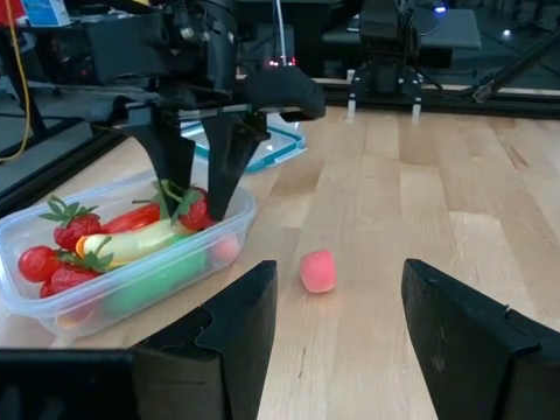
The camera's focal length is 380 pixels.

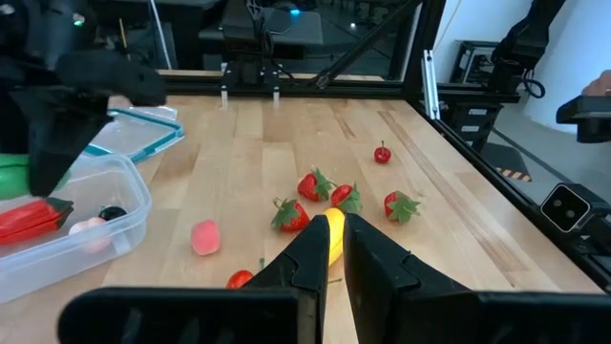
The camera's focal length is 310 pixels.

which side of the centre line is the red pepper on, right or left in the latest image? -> left
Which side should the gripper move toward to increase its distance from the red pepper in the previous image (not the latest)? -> right
